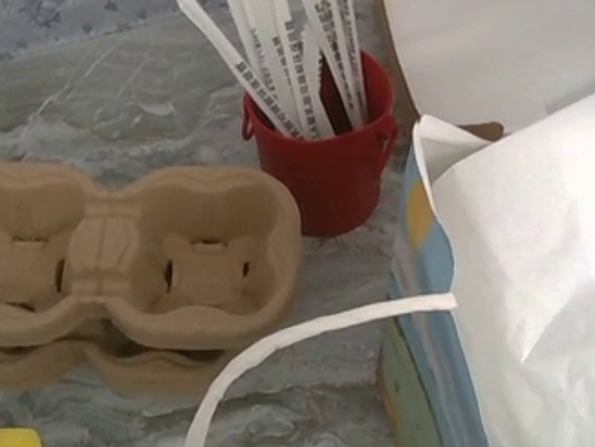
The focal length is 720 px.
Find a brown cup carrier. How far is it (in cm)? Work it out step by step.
Position in the image: (37, 272)
Edges: (96, 369), (100, 188)
Apparent size = √((100 − 96)² + (369 − 188)²) = 181 px
True size ≈ 10.5 cm
Distance from the camera = focal length × true size ÷ apparent size = 720 × 10.5 ÷ 181 = 41.8 cm
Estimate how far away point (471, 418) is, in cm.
21.4
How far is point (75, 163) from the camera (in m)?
0.597
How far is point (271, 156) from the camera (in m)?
0.483
